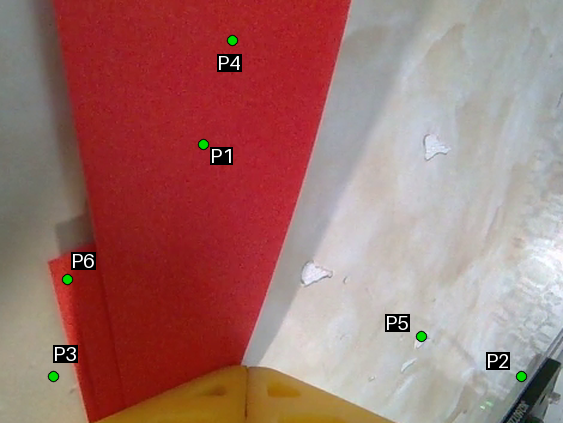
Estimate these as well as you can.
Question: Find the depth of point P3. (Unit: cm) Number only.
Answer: 6.2

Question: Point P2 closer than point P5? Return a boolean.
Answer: False

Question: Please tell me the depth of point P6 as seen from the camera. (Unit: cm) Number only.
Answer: 5.9

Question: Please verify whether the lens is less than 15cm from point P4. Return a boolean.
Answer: True

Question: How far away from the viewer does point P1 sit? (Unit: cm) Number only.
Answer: 6.6

